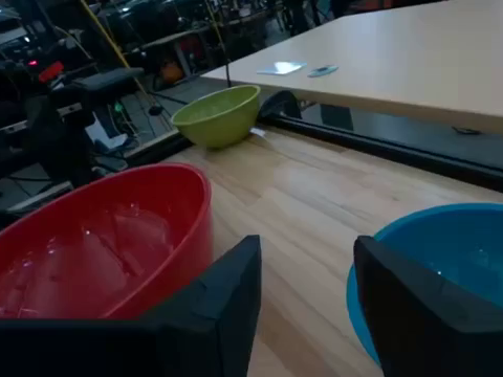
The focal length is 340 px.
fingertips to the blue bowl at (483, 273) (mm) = 185
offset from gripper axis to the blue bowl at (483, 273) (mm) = right 133; down 79
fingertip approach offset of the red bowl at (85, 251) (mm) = 203
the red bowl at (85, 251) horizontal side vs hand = left
